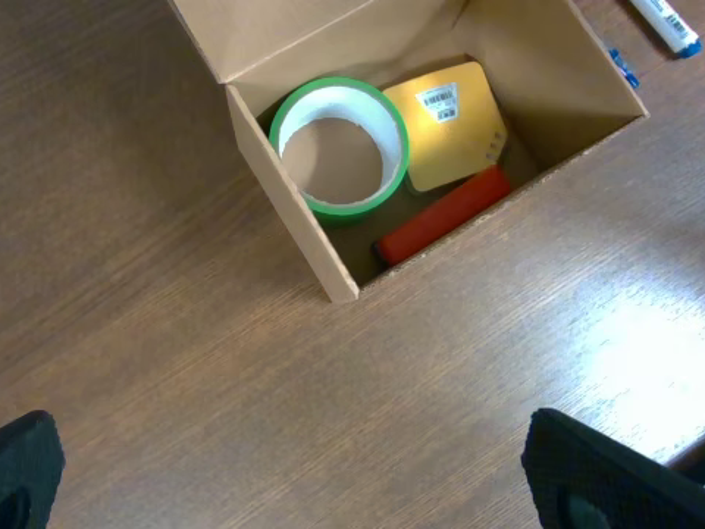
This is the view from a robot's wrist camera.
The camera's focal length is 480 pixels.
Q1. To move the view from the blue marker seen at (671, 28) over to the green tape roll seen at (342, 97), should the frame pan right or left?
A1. left

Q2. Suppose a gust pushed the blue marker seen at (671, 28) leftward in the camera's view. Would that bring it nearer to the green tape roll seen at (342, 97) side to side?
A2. yes

